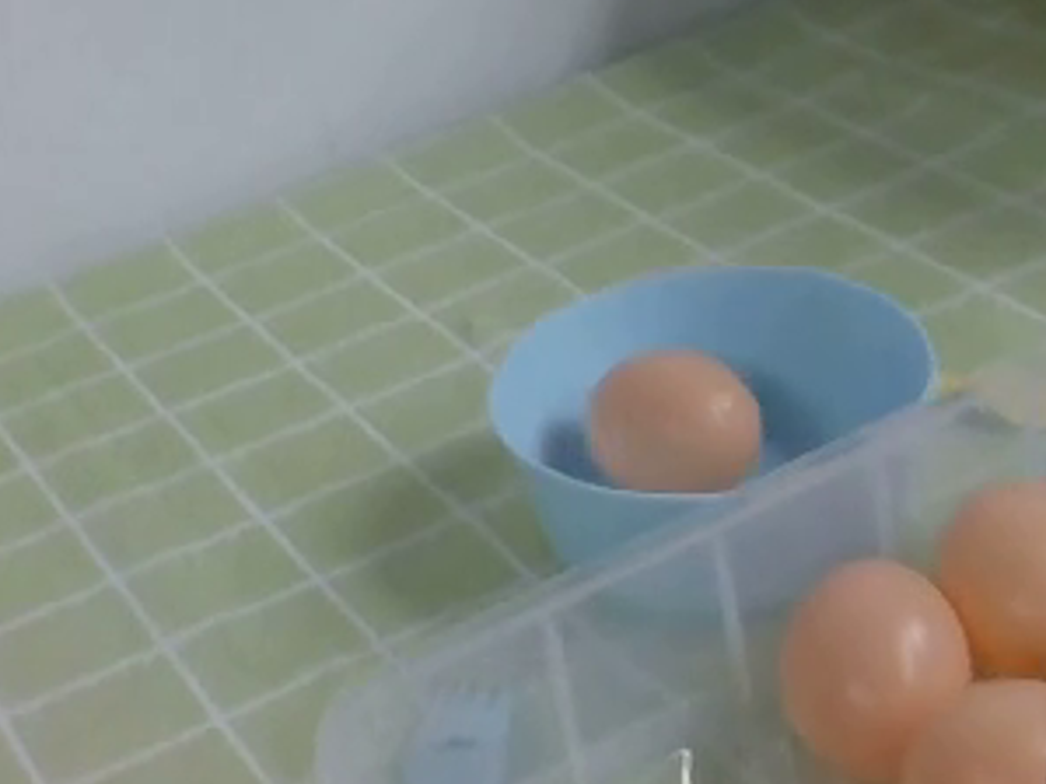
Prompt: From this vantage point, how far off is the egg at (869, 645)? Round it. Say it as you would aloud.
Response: Forty-seven centimetres.

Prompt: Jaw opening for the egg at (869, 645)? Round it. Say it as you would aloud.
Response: Four centimetres.

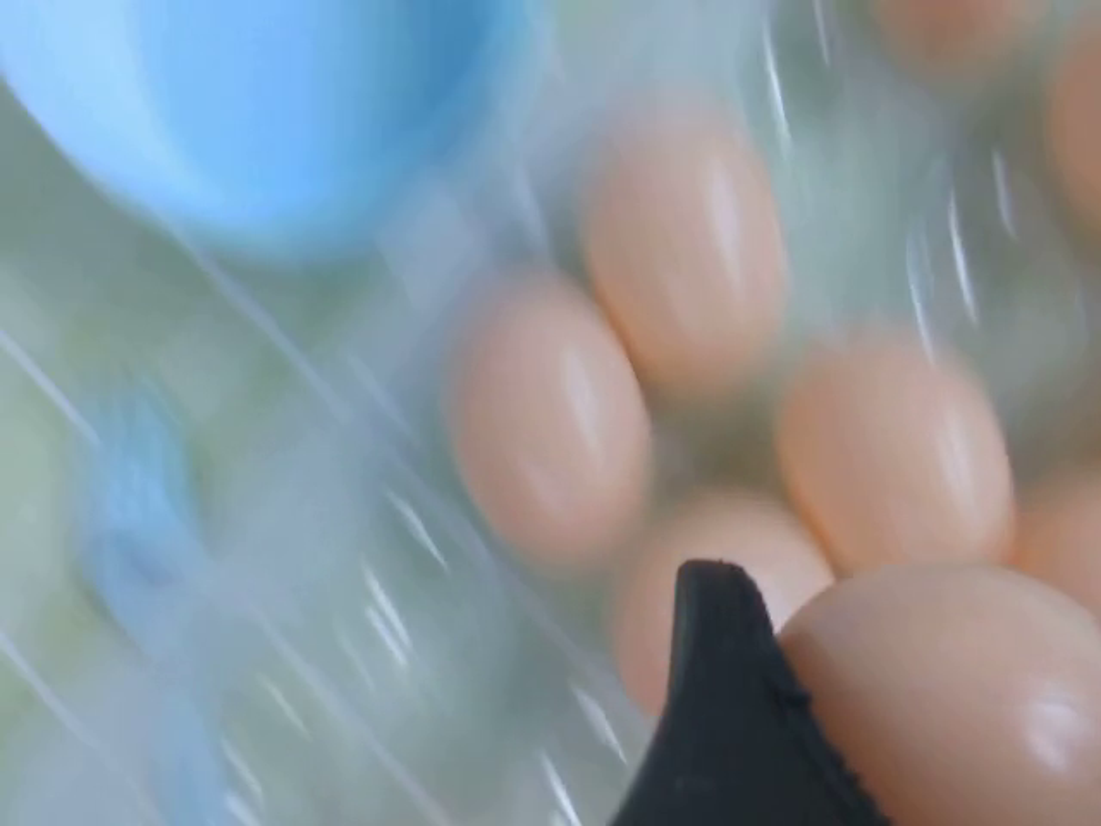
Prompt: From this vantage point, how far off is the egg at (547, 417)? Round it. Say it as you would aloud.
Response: Twenty-two centimetres.

